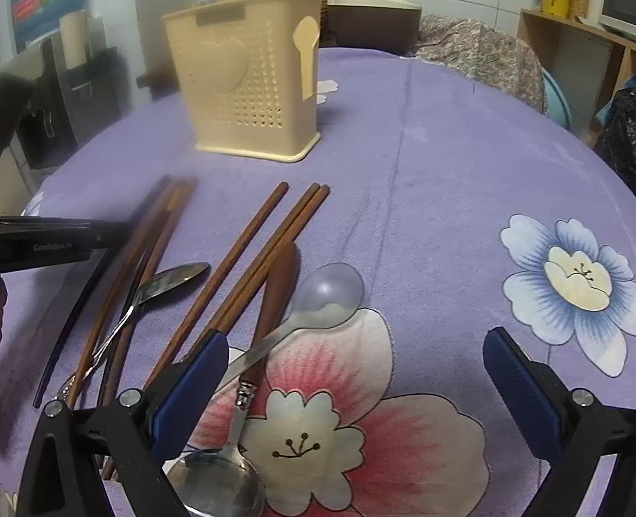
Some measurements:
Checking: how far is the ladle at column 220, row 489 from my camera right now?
About 0.104 m.
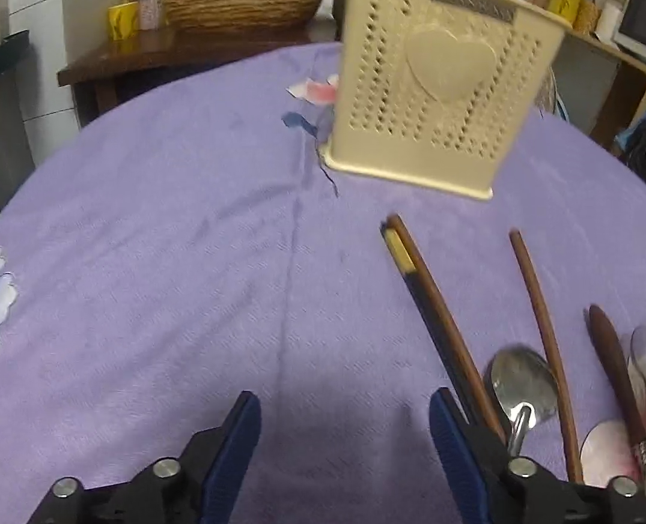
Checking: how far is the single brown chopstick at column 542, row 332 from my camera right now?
About 0.174 m.
